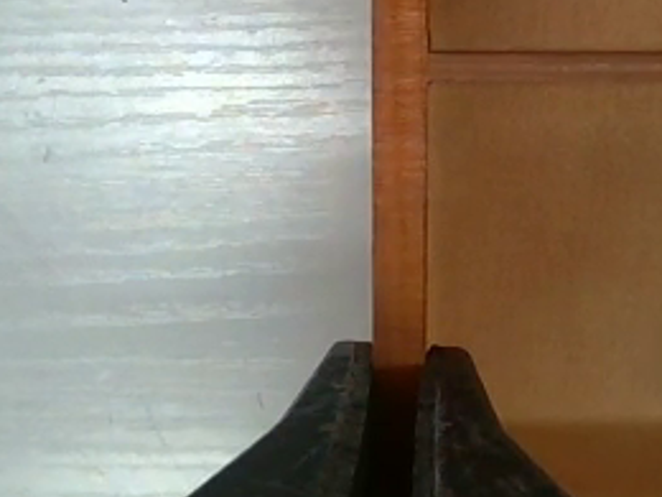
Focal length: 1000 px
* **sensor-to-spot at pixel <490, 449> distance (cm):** 10
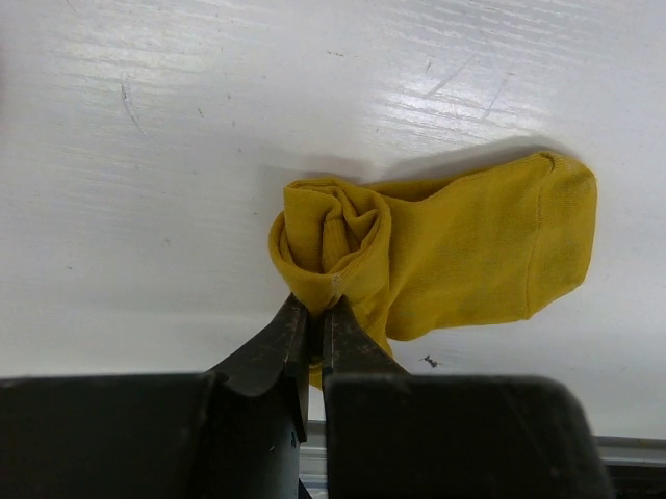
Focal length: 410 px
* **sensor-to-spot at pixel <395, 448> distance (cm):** 3
